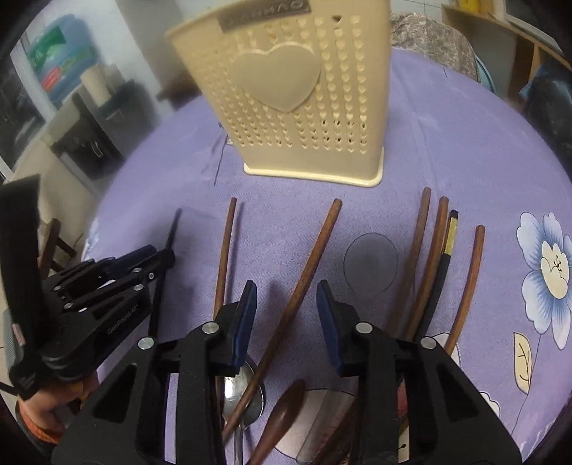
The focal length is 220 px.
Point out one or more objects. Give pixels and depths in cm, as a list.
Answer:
- cream utensil holder (297, 97): 12.4 cm
- grey spoon (233, 390): 12.5 cm
- brown chopstick (311, 258): 15.9 cm

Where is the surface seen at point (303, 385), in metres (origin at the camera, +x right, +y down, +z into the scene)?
(0.011, 0.099, 0.116)

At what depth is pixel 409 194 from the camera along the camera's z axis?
0.170m

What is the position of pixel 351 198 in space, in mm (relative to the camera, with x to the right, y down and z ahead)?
(55, -28, 181)

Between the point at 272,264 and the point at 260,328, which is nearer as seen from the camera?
the point at 260,328

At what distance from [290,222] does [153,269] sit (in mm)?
120

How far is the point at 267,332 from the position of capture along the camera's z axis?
14.3cm

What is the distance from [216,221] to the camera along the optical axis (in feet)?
0.663

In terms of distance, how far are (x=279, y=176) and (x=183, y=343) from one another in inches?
6.78

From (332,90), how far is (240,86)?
0.206 feet

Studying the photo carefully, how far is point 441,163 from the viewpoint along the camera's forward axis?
0.578ft

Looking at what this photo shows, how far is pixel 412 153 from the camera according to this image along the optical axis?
19.0 cm

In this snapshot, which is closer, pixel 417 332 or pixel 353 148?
pixel 417 332

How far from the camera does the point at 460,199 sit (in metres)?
0.154

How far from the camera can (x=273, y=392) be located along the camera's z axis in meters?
0.120

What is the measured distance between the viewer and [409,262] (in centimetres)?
14.1

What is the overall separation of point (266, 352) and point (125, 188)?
33.3cm
